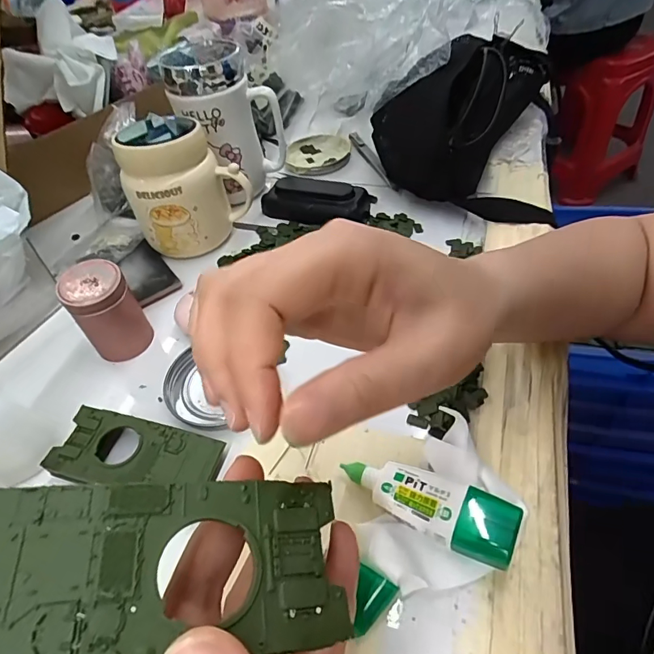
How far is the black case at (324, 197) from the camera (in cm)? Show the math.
Opposite edges: (263, 196), (370, 208)
Physical size ≈ 10.8 cm
Size in the image = √((370 - 263)² + (208 - 196)²) = 108 px
Focal length ≈ 450 px
Distance from the camera = focal length · physical size / size in the image = 450 · 10.8 / 108 = 45.0 cm
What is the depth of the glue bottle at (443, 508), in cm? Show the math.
Opposite edges: (340, 466), (517, 540)
Physical size ≈ 10.6 cm
Size in the image = √((517 - 340)² + (540 - 466)²) = 192 px
Distance from the camera = focal length · physical size / size in the image = 450 · 10.6 / 192 = 24.8 cm
